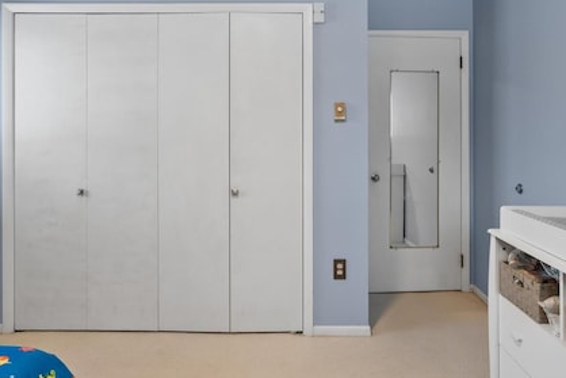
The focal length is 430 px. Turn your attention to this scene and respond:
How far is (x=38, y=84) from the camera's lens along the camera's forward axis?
9.28 feet

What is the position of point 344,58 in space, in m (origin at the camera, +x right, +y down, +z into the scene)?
(0.40, -0.85, 2.75)

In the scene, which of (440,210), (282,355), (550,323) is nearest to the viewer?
(550,323)

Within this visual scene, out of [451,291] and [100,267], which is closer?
[100,267]

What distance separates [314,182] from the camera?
9.29 ft

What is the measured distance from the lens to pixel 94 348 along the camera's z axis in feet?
9.01

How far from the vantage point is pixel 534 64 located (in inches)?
98.7

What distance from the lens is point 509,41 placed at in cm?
280

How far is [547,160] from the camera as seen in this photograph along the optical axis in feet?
7.92

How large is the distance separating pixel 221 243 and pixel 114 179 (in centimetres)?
81

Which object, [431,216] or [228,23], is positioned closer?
[228,23]

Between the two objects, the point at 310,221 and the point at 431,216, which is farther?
the point at 431,216

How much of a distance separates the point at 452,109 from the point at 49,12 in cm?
307

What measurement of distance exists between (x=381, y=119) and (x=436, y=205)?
2.82 feet

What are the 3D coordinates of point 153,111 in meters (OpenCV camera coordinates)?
(-0.84, -0.51, 2.81)

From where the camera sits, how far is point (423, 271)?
367 centimetres

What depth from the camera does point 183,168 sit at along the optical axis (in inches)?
112

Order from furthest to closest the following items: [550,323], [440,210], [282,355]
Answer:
[440,210], [282,355], [550,323]

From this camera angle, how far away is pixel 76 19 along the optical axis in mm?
2762

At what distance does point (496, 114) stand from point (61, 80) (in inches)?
119

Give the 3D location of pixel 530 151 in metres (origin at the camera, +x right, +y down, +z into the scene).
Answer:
(1.52, -0.24, 2.61)

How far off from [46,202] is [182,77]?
121cm

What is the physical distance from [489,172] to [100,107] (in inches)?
111
